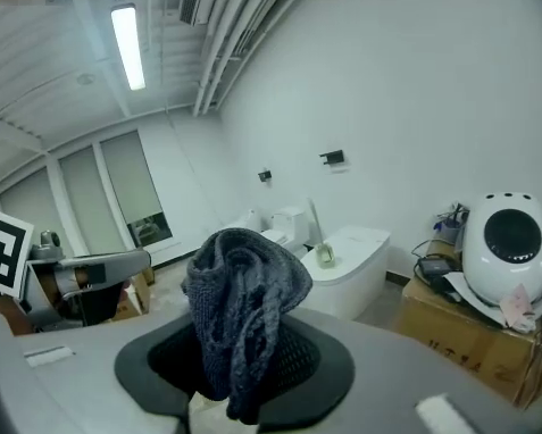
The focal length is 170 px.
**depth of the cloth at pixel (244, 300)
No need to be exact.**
8 centimeters

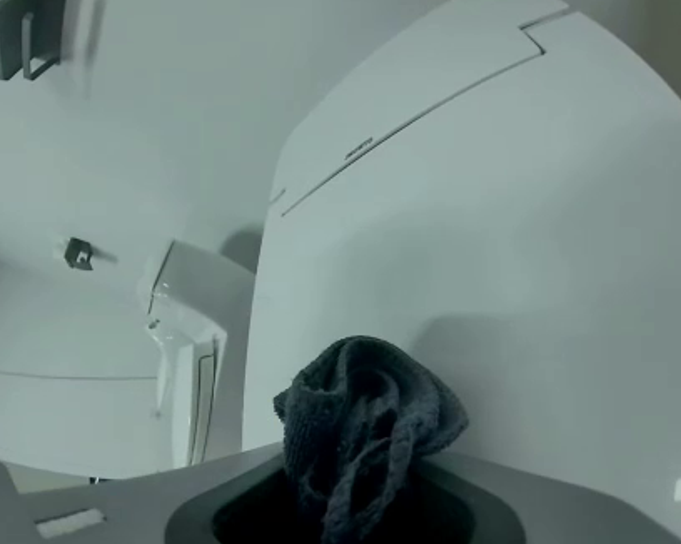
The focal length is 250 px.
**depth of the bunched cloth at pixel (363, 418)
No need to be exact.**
8 centimeters

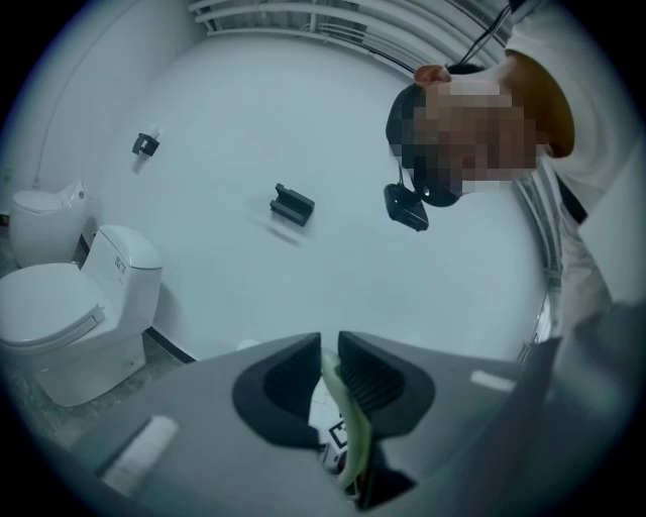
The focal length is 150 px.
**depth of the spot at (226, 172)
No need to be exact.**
62 centimeters

